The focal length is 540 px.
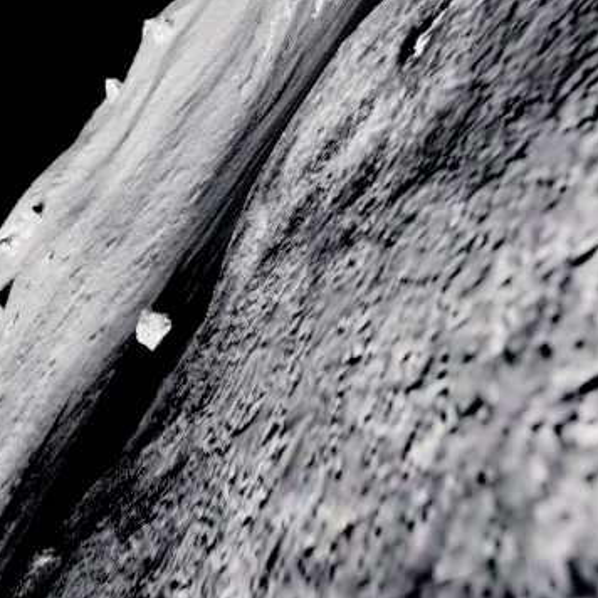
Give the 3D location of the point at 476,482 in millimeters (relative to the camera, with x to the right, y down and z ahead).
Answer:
(264, 272, 836)

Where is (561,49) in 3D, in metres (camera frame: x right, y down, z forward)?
(0.56, -0.53, 1.13)

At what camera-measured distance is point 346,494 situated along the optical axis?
108 cm

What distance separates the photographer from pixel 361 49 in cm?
240

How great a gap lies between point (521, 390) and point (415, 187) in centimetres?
73

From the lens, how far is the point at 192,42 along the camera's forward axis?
51898 millimetres

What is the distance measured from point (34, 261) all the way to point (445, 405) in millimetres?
62597

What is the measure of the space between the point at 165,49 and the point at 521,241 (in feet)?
238

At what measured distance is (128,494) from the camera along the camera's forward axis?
7.90 feet

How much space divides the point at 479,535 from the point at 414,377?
0.33 meters

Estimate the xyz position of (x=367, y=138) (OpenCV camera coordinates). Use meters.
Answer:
(0.24, -0.58, 1.91)

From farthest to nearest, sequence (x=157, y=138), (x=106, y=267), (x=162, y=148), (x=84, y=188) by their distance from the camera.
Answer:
(x=84, y=188), (x=157, y=138), (x=162, y=148), (x=106, y=267)

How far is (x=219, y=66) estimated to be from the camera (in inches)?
1623

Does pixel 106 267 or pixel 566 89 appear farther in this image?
pixel 106 267

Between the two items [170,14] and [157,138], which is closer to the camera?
[157,138]

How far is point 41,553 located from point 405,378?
3112mm

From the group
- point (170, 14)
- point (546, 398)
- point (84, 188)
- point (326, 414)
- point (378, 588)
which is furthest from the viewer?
point (170, 14)

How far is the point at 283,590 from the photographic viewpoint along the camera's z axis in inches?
43.5

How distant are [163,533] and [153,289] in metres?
20.0

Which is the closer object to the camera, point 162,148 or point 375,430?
point 375,430

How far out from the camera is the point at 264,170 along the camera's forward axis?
325cm

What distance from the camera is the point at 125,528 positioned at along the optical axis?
2190mm

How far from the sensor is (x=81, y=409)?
1840cm
